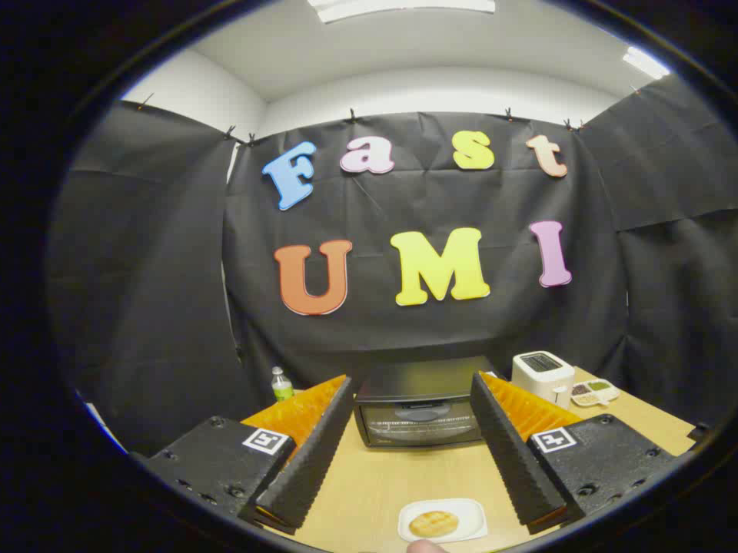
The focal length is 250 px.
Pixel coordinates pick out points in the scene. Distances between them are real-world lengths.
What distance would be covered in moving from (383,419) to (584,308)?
2.972 feet

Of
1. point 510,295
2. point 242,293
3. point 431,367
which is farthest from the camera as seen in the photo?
point 242,293

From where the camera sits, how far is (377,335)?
2.716 feet

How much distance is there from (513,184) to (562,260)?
41.5 centimetres

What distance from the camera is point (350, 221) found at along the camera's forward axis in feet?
2.947

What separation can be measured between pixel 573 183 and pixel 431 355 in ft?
3.459

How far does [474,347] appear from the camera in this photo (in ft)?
2.541

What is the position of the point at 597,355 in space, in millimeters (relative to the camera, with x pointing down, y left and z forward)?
(403, -956, 655)

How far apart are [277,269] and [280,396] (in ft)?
1.769

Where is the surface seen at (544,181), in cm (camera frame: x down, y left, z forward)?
(-48.8, -73.4, 79.1)

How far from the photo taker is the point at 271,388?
873 millimetres

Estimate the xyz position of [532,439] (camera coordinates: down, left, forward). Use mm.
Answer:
(66, -52, 52)

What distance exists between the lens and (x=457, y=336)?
2.584 ft

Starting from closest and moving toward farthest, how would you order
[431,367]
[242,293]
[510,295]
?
[431,367] < [510,295] < [242,293]

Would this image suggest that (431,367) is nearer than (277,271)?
Yes

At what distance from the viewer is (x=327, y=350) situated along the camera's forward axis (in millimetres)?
842

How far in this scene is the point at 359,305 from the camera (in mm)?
852

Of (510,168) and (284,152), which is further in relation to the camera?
(284,152)

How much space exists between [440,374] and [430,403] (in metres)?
0.131

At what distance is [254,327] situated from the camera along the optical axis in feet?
2.929

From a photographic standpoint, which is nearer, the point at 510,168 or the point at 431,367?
the point at 431,367

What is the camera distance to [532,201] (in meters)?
0.801

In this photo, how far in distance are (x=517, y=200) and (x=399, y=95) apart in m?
1.041
